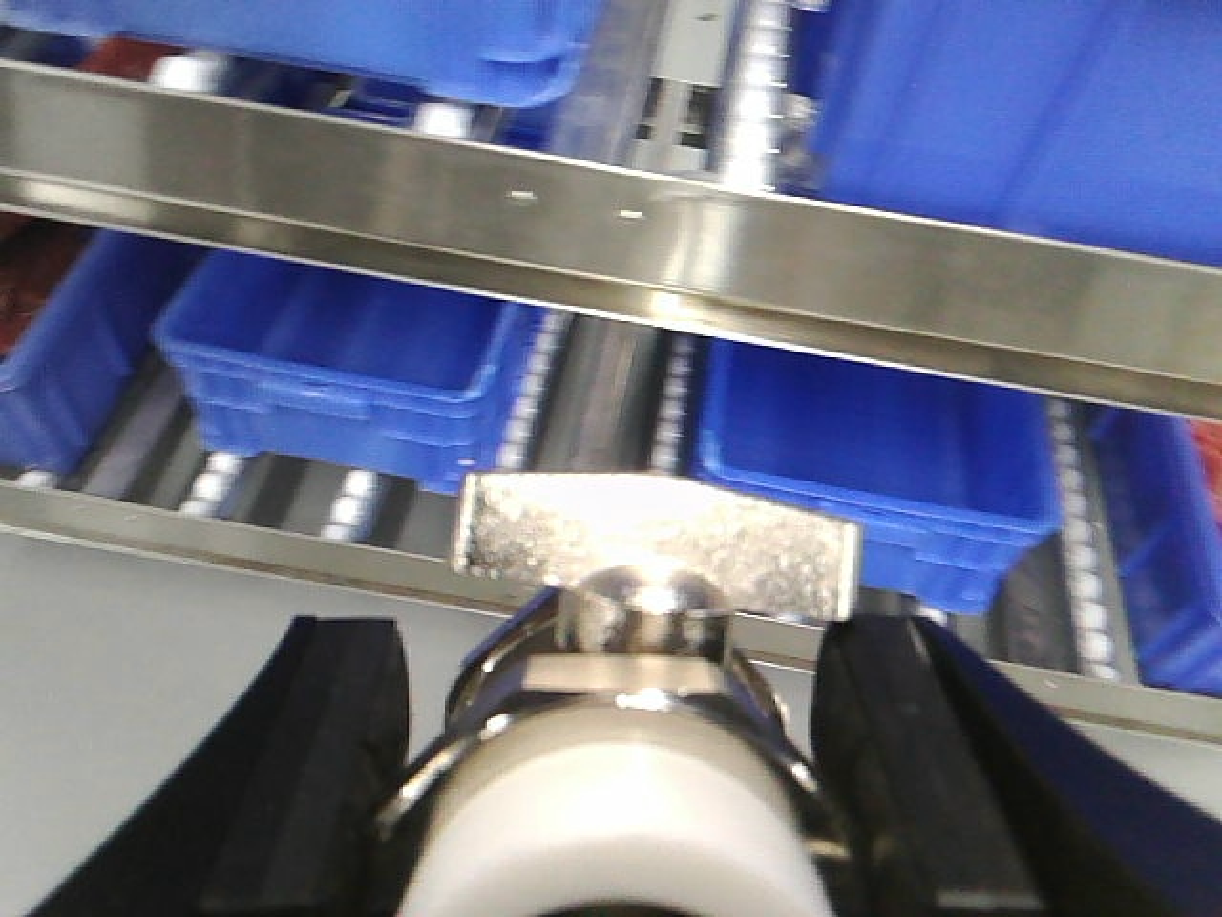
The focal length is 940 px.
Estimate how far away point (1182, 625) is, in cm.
93.2
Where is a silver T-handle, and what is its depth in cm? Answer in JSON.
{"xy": [634, 784], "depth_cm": 8.9}
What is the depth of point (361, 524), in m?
1.07
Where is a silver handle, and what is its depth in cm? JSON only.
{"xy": [653, 545], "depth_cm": 9.9}
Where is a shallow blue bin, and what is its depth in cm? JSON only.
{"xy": [879, 449], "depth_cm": 101.0}
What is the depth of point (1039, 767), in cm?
8.3
